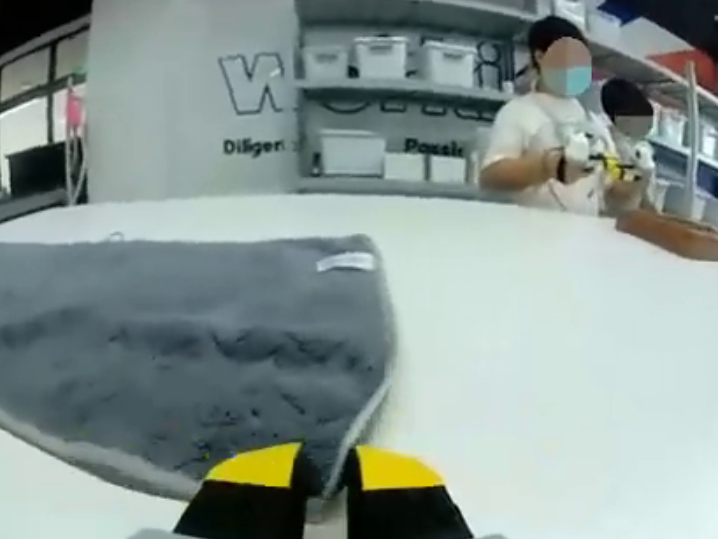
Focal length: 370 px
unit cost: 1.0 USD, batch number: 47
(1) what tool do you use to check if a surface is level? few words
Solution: A spirit level
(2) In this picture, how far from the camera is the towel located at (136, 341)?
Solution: ~186 millimeters
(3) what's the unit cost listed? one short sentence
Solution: The unit cost is 1.0 USD.
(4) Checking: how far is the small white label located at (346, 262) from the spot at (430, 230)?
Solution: ~266 millimeters
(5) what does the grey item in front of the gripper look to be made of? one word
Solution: Fabric
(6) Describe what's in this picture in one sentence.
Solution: A black and yellow gripper is at the edge of a grey cloth on a white table, with people and shelves of white bins in the background.
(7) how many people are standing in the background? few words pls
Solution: Two people
